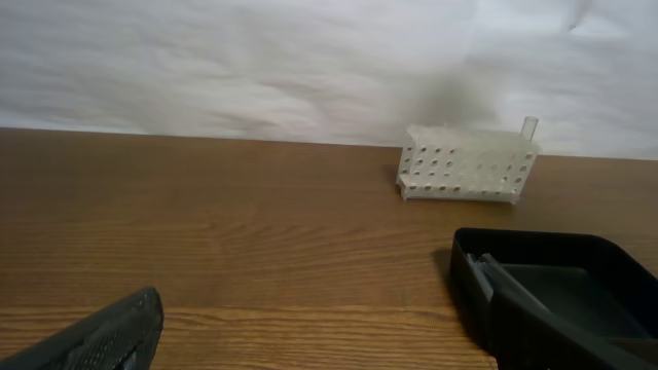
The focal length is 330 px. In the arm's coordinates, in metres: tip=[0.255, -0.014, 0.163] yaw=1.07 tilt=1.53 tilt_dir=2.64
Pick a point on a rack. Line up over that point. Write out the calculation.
Rack: pixel (469, 164)
Spot straight below the gripper: below the picture
Error right in the picture ≈ 0.193 m
Error up in the picture ≈ 0.369 m
Picture right, in the arm's axes = (cos(yaw), sin(yaw)) = (cos(1.07), sin(1.07)) = (0.480, 0.877)
Picture up, in the arm's axes = (-sin(yaw), cos(yaw)) = (-0.877, 0.480)
Move = error right * picture right + error up * picture up = 0.193 * (0.480, 0.877) + 0.369 * (-0.877, 0.480) = (-0.231, 0.346) m
Target = tip + move = (0.255, -0.014) + (-0.231, 0.346) = (0.024, 0.332) m
Distance to move = sqrt((-0.231)^2 + 0.346^2) = 0.416 m
Lined up already (within 0.02 m)? 0.416 >= 0.02, so no
